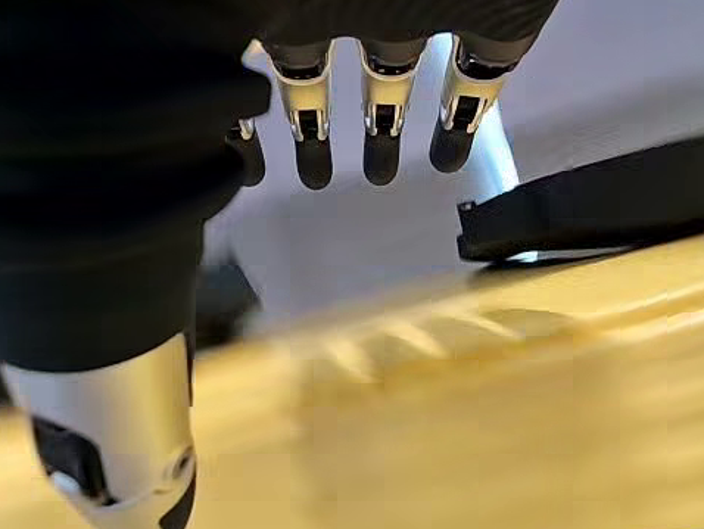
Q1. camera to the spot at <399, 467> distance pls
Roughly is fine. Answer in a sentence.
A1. It's about 13 centimetres away.

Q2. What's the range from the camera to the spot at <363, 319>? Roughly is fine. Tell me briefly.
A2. Roughly 16 centimetres.

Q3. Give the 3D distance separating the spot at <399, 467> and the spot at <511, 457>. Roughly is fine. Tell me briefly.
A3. About 3 centimetres, straight-line.

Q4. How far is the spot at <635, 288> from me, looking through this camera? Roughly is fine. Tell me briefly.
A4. Maybe 12 centimetres.

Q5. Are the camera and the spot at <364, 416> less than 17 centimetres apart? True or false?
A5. true

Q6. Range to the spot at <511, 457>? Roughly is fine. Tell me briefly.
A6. Somewhere near 12 centimetres.

